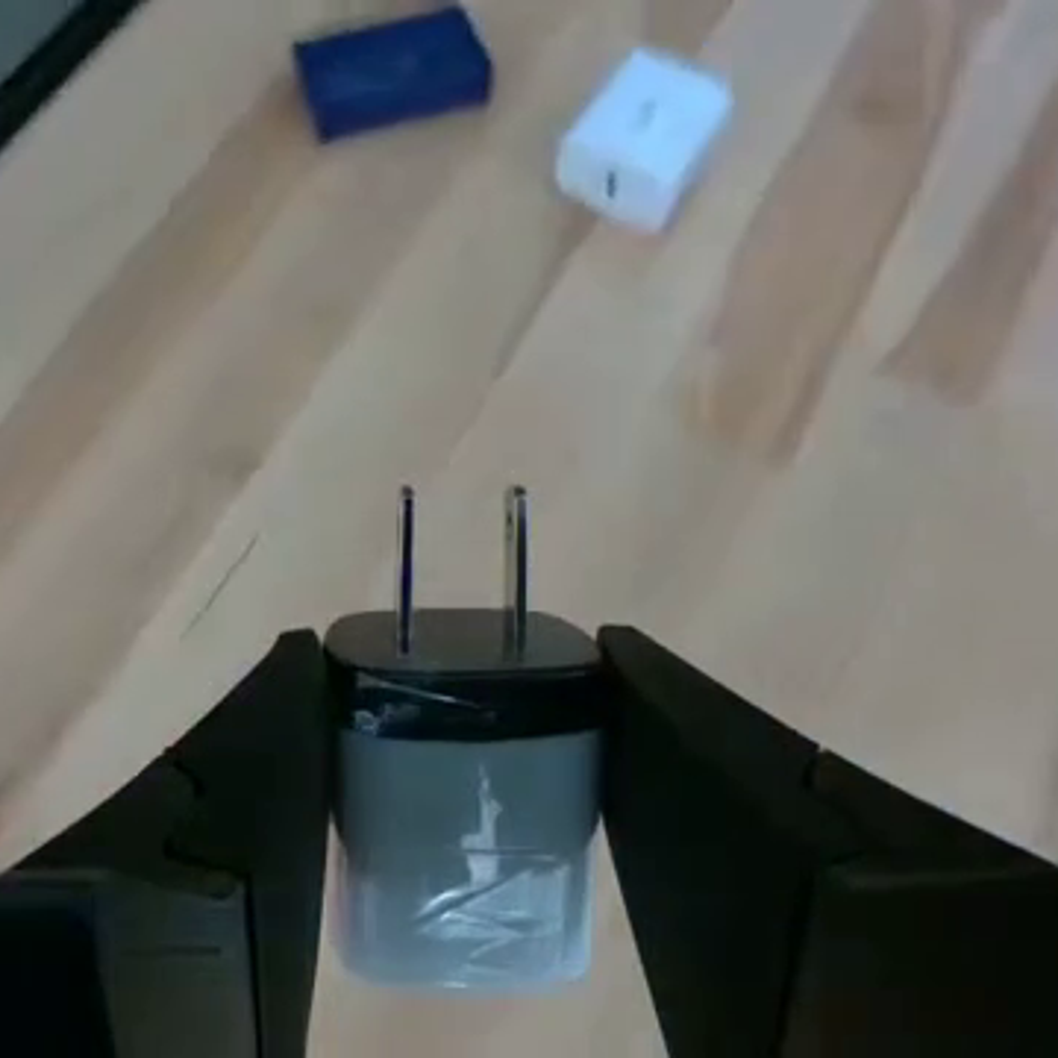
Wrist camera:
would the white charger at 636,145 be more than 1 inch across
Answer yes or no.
yes
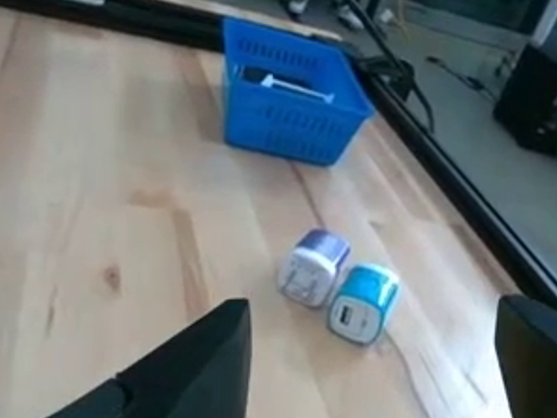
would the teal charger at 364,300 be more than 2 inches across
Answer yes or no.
no
